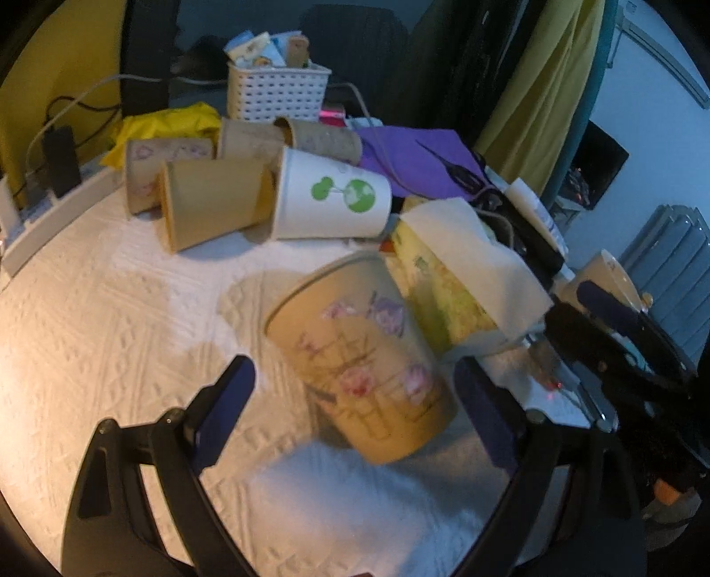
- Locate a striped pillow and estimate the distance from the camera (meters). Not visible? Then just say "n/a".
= n/a
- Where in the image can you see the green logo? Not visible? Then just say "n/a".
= (360, 200)
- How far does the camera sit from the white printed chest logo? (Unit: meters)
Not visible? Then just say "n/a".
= n/a
